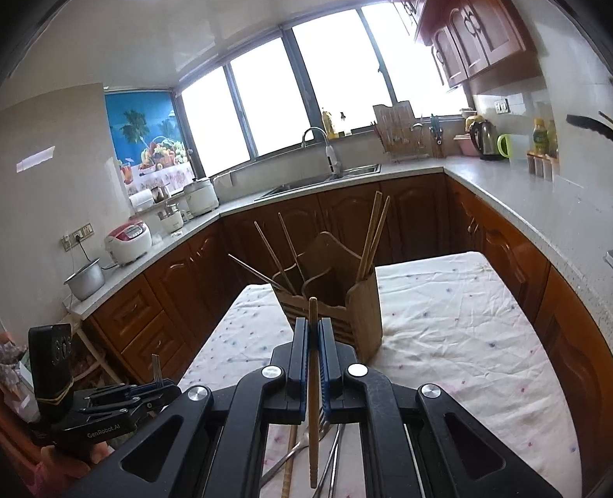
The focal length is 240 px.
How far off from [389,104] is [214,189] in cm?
172.9

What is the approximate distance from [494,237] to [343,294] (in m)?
0.544

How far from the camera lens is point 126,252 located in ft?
3.487

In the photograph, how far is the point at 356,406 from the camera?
63mm

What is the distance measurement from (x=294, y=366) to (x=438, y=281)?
0.453 metres

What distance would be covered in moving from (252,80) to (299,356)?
240.0 cm

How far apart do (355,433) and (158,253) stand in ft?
4.128

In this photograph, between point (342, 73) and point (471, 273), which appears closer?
point (471, 273)

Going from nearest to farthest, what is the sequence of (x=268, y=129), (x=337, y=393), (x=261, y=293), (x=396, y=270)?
1. (x=337, y=393)
2. (x=396, y=270)
3. (x=261, y=293)
4. (x=268, y=129)

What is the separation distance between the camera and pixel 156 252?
1.133m

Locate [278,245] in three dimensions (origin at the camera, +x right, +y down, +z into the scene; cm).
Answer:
(-18.1, -2.2, 157.1)

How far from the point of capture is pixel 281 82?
1738 millimetres

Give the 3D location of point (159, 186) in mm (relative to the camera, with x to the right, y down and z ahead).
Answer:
(-1332, -588, 1836)

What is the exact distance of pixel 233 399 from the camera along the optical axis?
0.061 metres

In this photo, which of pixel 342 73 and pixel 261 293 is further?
pixel 342 73

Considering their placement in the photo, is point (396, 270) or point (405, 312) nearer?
point (405, 312)

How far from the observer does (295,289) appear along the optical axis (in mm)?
380

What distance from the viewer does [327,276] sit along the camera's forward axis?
1.138ft

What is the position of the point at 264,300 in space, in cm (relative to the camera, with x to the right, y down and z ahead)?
(-10.5, 12.7, 58.3)

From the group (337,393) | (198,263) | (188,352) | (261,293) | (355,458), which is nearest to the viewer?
(337,393)

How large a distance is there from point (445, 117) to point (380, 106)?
537 millimetres

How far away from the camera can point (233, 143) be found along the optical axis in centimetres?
211.4

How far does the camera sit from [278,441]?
238 mm
